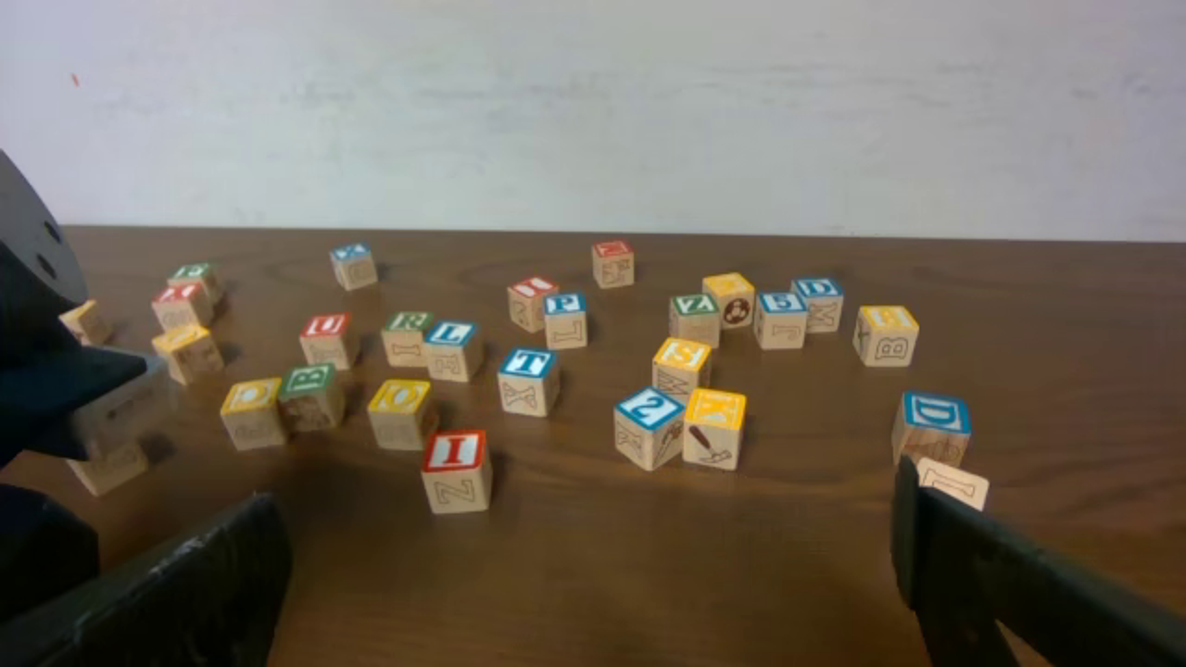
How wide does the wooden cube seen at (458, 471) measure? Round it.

3 cm

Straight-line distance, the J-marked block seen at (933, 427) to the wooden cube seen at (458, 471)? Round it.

25 cm

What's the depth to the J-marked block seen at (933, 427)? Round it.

32 cm

